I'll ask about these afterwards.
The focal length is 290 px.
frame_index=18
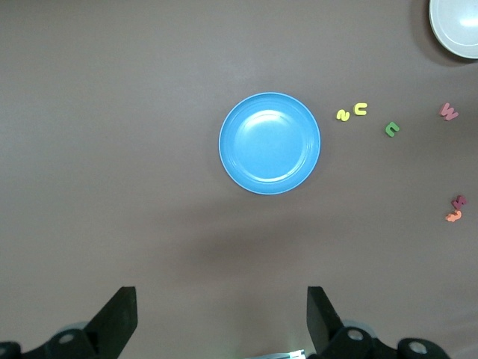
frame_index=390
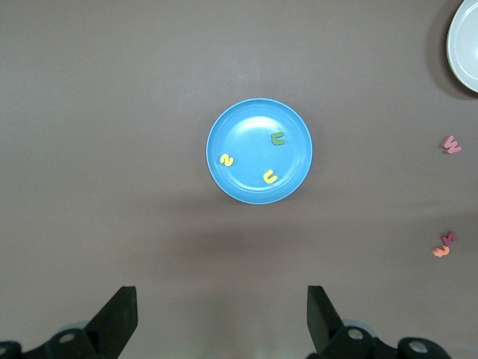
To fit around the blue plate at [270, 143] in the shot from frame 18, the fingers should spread 20 centimeters.
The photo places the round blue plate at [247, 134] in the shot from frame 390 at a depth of 55 centimeters.
